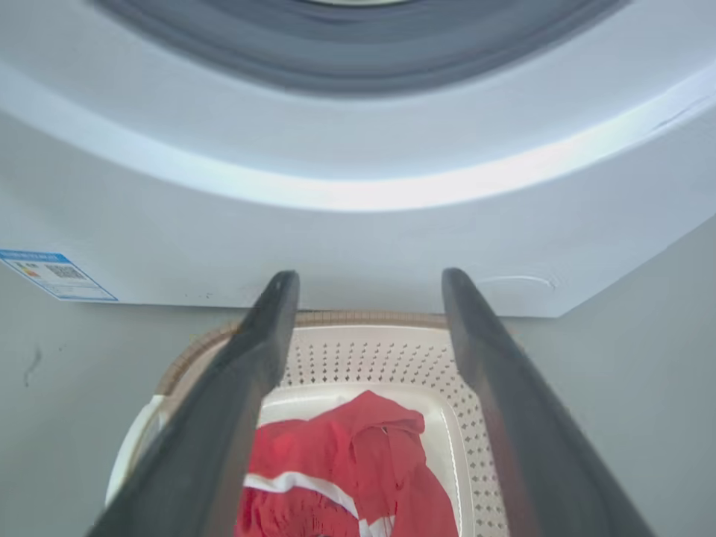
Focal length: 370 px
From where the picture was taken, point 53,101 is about 22 cm away.
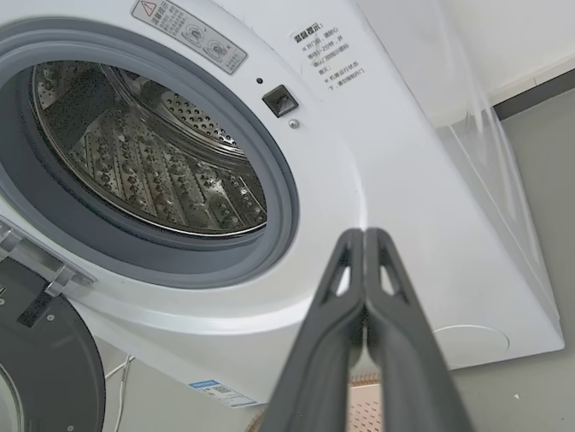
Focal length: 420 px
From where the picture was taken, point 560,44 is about 77 cm away.
